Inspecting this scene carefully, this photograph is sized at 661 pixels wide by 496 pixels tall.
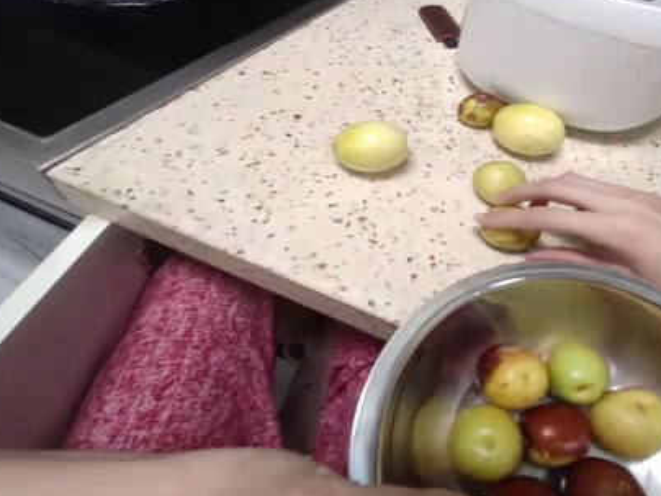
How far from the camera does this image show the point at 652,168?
0.382 metres

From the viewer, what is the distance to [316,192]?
369mm

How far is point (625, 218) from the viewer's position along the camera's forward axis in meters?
0.256

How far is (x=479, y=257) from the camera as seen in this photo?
0.341m

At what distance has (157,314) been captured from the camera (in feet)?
1.667

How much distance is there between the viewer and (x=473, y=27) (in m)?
0.367

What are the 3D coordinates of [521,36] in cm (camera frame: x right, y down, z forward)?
(14.7, -21.8, 35.2)

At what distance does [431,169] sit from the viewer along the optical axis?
37.6 cm

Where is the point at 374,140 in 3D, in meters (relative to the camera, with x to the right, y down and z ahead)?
(0.028, -0.095, 0.346)

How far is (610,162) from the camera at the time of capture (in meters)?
0.385

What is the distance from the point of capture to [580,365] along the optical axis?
10.99 inches

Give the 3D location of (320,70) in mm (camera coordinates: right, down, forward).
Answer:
(-14, -203, 432)
